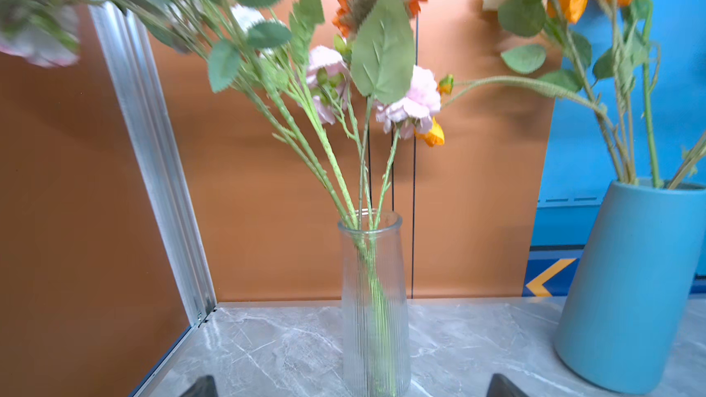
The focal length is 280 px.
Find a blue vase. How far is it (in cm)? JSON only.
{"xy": [622, 313], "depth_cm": 28.9}
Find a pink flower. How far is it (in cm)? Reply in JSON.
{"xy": [414, 110], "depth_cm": 28.7}
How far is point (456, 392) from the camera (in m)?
0.33
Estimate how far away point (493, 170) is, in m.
0.45
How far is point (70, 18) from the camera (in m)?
0.24
